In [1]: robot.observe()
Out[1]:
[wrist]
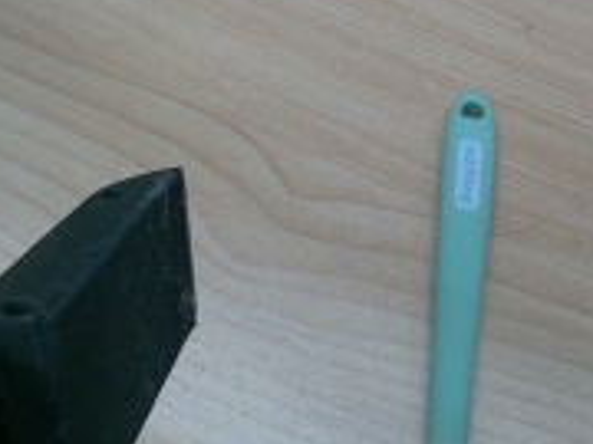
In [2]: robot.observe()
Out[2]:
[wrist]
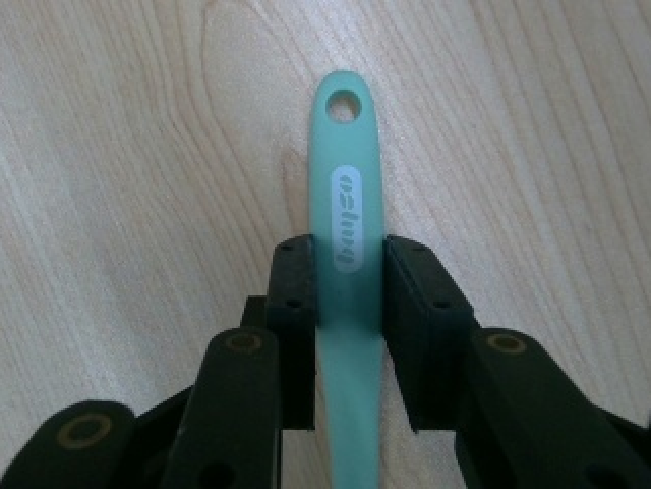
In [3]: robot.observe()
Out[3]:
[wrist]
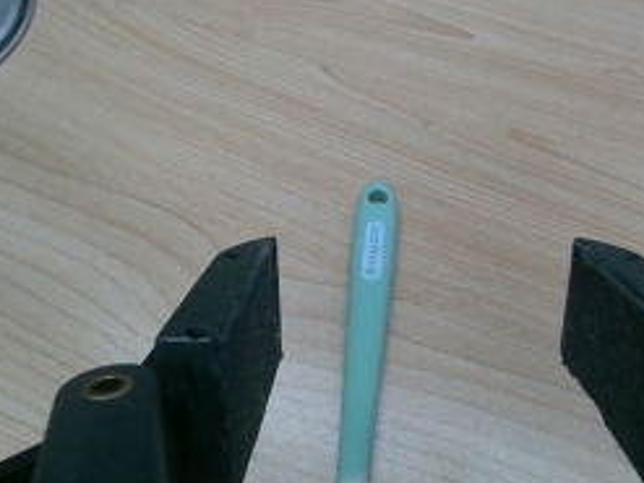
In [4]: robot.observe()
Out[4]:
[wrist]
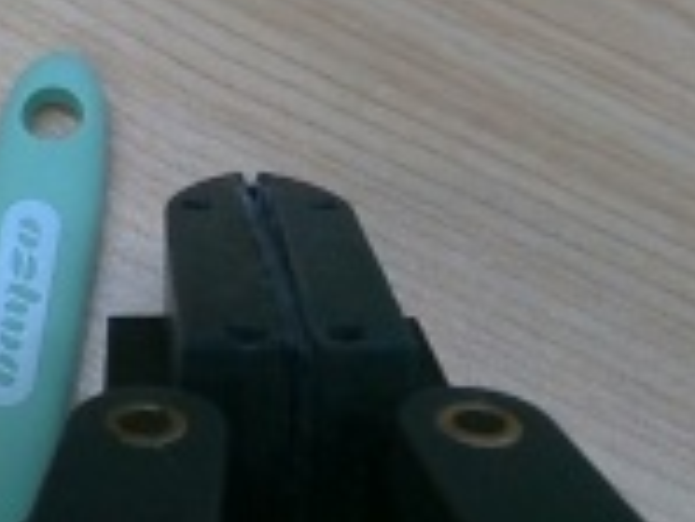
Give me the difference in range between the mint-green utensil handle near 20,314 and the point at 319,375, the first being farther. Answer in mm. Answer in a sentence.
The mint-green utensil handle near 20,314 is 34 millimeters farther back.

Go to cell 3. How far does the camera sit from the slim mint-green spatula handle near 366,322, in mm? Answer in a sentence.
It's about 186 millimeters away.

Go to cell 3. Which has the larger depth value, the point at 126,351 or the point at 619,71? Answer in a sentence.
My answer is the point at 619,71.

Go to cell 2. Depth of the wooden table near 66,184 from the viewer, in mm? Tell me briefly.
About 108 millimeters.

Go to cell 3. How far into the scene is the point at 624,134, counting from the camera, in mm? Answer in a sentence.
It's about 230 millimeters away.

